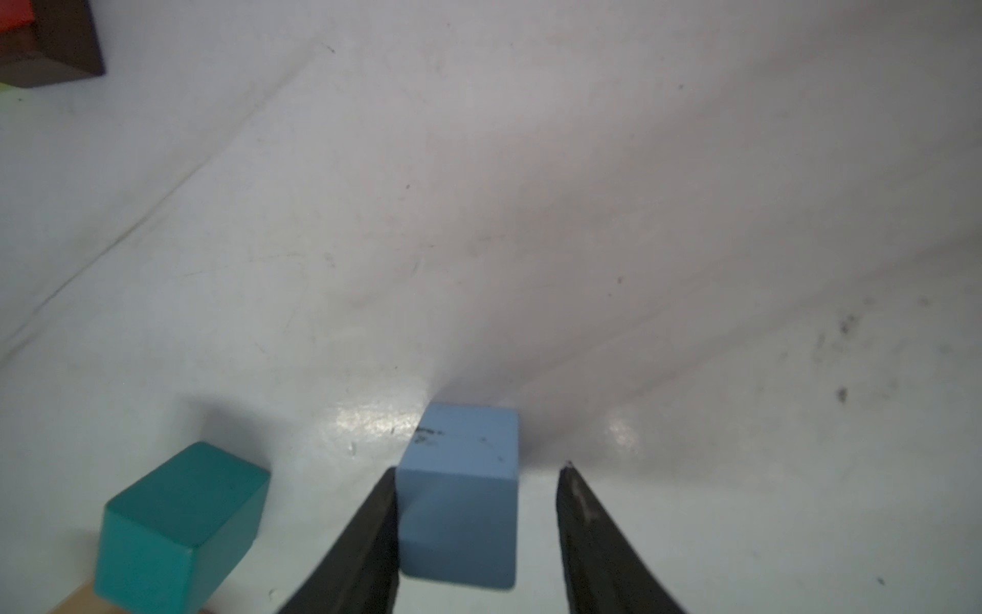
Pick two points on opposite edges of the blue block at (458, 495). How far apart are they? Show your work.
True size ≈ 2.9 cm
Opposite edges: (397, 494), (517, 497)
Apparent size = √((517 − 397)² + (497 − 494)²) = 120 px
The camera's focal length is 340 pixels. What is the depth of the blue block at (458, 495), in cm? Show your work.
Depth = focal length × true size ÷ apparent size = 340 × 2.9 ÷ 120 = 8.2 cm
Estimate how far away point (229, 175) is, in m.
0.10
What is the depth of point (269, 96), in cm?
9.8
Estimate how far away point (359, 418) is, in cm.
11.5
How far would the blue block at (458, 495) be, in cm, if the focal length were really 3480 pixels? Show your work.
Depth = focal length × true size ÷ apparent size = 3480 × 2.9 ÷ 120 = 84.1 cm
